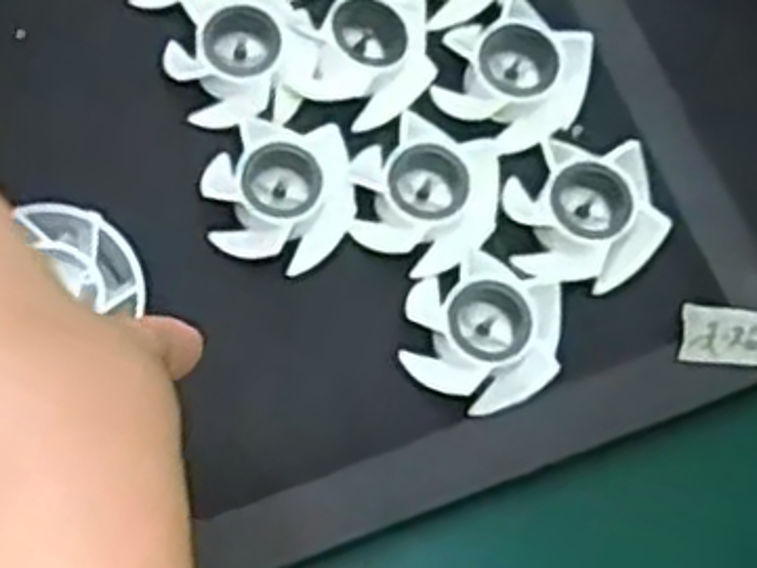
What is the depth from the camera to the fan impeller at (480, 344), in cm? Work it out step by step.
Edge pixels: (480, 250), (480, 417)
True span parallel to the image plane ~ 4.5 cm
Span in the image = 417 - 250 = 167 px
Focal length ~ 1330 px
Distance = focal length * true span / span in the image = 1330 * 4.5 / 167 = 35.8 cm
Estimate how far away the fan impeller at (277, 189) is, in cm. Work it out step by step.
Edge pixels: (289, 127), (290, 277)
True span parallel to the image plane ~ 4.2 cm
Span in the image = sqrt((290 - 289)**2 + (277 - 127)**2) = 150 px
Distance = focal length * true span / span in the image = 1330 * 4.2 / 150 = 37.2 cm
